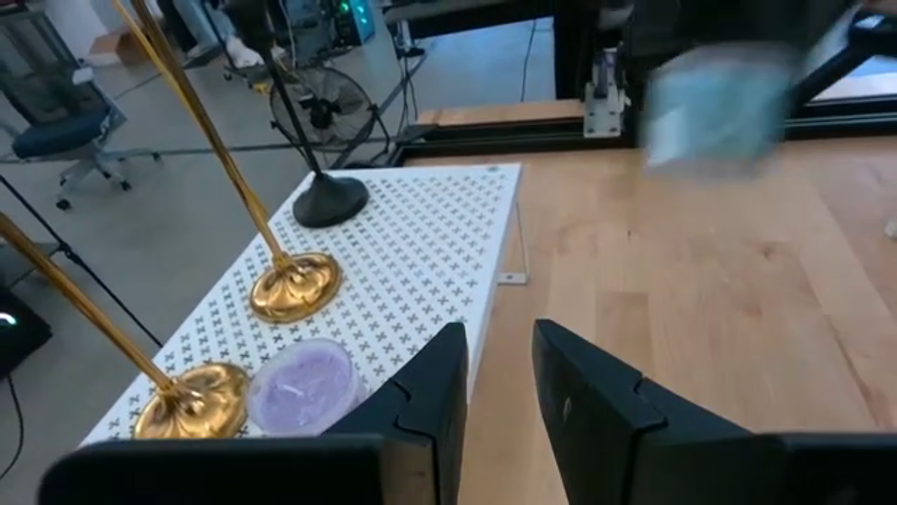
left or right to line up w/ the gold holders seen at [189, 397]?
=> Left!
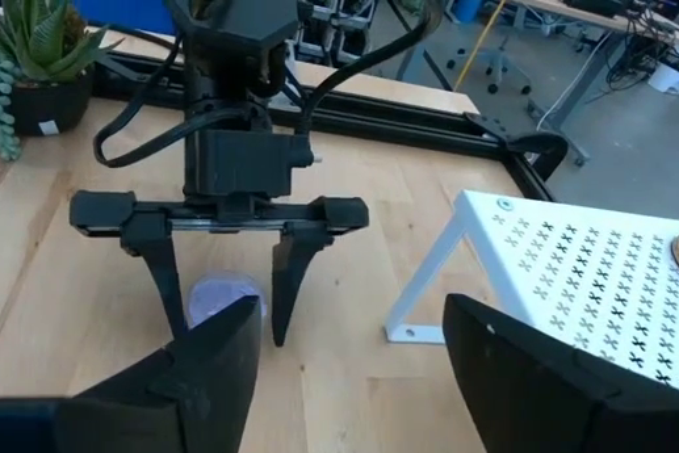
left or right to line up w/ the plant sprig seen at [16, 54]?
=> Left!
